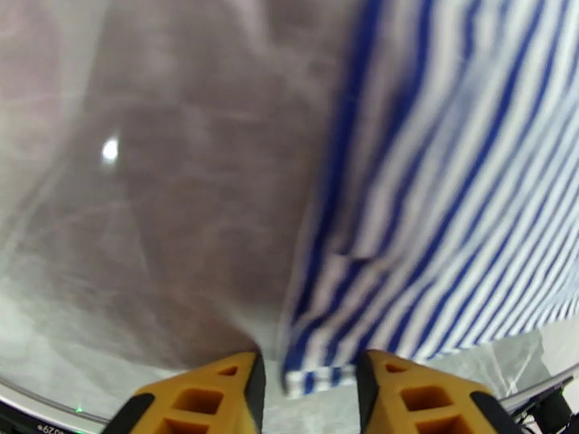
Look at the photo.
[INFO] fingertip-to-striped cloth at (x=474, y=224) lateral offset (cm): right by 4
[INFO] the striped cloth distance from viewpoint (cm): 8
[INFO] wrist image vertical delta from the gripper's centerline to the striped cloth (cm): up by 4
